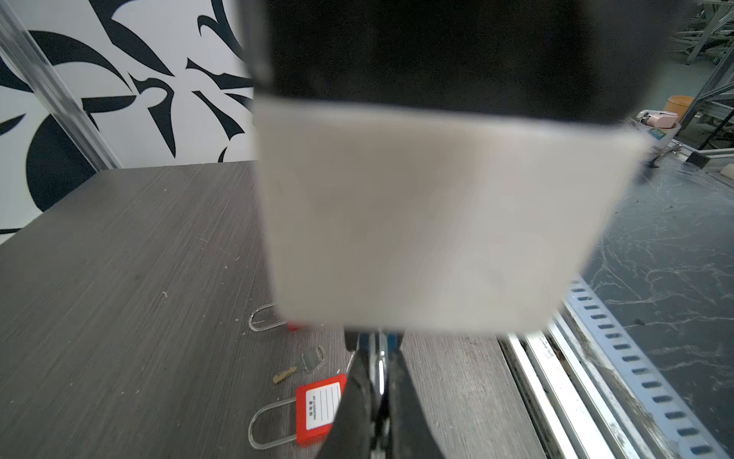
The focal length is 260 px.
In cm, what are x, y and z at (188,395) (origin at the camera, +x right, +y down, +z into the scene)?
(-18.0, 15.8, 24.5)

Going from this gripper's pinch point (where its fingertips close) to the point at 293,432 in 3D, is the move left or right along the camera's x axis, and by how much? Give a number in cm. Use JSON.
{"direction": "left", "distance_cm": 7.2}

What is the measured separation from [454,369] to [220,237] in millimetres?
371

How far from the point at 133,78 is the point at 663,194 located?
40.00 inches

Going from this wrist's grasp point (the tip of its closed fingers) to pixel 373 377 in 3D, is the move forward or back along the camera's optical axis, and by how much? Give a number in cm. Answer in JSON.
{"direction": "back", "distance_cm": 1.7}

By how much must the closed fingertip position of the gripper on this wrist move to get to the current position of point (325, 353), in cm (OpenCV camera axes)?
(-5.4, 8.1, 17.6)

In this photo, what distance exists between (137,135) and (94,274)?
0.376m

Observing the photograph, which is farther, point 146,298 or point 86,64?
point 86,64

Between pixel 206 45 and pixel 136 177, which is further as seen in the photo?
pixel 136 177

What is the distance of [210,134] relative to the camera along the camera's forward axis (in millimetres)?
600

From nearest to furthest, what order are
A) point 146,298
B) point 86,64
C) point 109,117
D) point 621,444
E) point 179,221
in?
point 621,444
point 146,298
point 179,221
point 86,64
point 109,117

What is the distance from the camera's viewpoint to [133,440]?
0.221 meters

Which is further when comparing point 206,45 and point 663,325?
point 206,45

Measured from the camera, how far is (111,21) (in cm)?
46.2

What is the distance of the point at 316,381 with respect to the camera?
250 millimetres

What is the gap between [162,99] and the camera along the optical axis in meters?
0.545

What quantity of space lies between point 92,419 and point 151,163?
1.888 feet

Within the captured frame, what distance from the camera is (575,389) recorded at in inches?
9.45

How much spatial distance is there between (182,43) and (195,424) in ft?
1.939

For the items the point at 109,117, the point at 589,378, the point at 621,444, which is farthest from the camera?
the point at 109,117

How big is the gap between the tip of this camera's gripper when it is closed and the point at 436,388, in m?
0.190

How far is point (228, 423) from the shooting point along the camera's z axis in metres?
0.228

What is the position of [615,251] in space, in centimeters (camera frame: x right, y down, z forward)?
(32.8, 4.2, 35.2)

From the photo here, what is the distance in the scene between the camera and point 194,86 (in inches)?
21.14

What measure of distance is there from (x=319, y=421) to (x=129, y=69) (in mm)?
687

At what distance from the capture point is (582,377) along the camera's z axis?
0.247m

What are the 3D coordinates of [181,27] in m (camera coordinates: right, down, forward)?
(-0.364, -0.333, 0.476)
